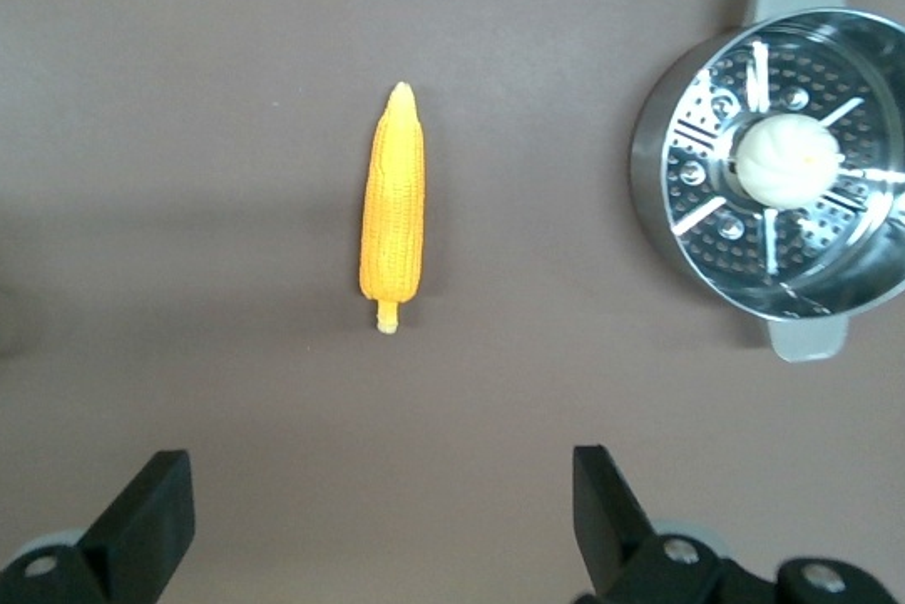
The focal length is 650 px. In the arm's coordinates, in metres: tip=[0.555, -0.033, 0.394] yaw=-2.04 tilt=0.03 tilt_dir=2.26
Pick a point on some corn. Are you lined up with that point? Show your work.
Corn: at (392, 240)
Where the gripper would land: (415, 230)
Offset right in the picture ≈ -0.018 m
Offset up in the picture ≈ -0.007 m
Picture right, in the arm's axes = (cos(yaw), sin(yaw)) = (cos(-2.04), sin(-2.04)) = (-0.452, -0.892)
Picture up, in the arm's axes = (-sin(yaw), cos(yaw)) = (0.892, -0.452)
Move = offset right × picture right + offset up × picture up = -0.018 × (-0.452, -0.892) + (-0.007) × (0.892, -0.452) = (0.002, 0.019) m
New position = tip + move = (0.555, -0.033) + (0.002, 0.019) = (0.557, -0.014) m
Length of the move = √(0.002² + 0.019²) = 0.019 m
Lined up (within 0.02 m)? 0.019 < 0.02, so yes
